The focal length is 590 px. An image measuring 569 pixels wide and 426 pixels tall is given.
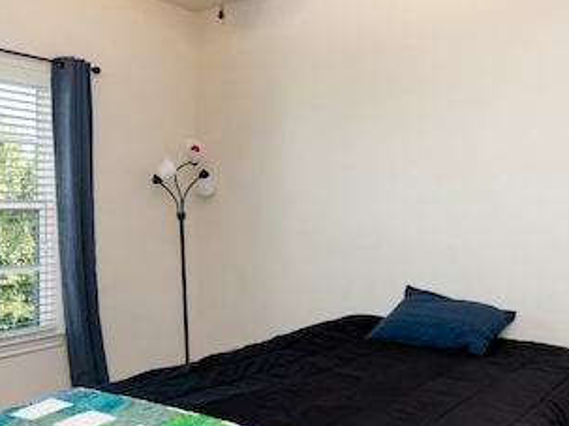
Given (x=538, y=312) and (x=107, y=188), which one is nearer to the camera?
(x=538, y=312)

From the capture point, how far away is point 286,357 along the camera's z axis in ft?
8.15

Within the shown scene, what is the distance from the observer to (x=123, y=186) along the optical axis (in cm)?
385

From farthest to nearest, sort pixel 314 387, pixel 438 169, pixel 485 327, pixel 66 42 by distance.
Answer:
pixel 66 42, pixel 438 169, pixel 485 327, pixel 314 387

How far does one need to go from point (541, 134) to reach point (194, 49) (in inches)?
101

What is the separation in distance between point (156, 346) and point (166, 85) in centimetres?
174

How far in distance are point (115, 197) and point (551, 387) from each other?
277 centimetres

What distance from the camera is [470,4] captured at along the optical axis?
9.47 feet

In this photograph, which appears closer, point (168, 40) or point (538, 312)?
point (538, 312)

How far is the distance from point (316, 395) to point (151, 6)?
2.96 metres

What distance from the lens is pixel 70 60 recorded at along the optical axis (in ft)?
11.4

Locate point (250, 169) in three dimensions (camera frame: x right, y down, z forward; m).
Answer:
(-0.20, -0.28, 3.92)

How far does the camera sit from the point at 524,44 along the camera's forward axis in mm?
2695

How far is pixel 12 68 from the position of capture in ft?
11.0

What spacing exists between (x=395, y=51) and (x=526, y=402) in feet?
6.65

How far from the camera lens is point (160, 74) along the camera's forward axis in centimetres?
406

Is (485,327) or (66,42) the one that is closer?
(485,327)

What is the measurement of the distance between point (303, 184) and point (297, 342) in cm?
120

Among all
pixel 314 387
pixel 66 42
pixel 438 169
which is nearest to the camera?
pixel 314 387

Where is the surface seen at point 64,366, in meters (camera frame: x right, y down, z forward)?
(-1.22, 0.88, 3.57)

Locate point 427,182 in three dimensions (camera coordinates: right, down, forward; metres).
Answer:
(0.77, -0.16, 3.06)

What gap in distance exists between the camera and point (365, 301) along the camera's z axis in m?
3.33

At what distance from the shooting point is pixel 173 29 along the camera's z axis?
13.6ft
